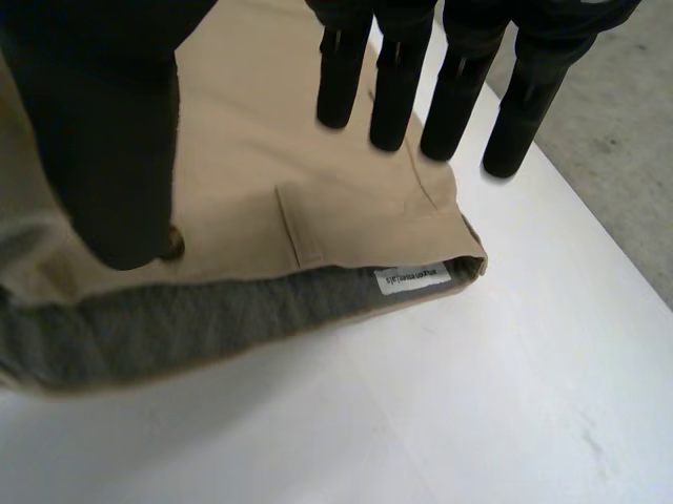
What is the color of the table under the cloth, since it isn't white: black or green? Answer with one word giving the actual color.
White
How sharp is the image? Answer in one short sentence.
The image is somewhat soft and blurry, especially near the left edge.
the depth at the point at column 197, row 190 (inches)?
9.2
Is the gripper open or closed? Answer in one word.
Open
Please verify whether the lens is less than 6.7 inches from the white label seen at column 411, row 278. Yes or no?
no
